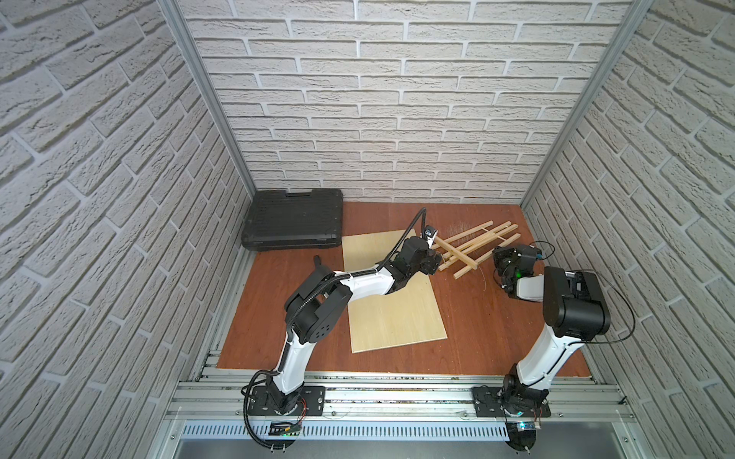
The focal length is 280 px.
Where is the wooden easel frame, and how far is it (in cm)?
(472, 246), 104.8 cm
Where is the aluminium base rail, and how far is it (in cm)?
(359, 394), 77.6 cm
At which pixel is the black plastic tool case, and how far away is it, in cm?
(278, 220), 107.3 cm
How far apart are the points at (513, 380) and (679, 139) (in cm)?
66.5
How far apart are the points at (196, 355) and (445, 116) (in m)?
1.121
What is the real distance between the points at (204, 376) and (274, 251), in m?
0.447
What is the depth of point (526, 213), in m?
1.260
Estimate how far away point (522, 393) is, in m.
0.657
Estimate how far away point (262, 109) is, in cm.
93.8
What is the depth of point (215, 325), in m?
0.937
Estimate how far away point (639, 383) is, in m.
0.719
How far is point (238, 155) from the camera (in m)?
1.042
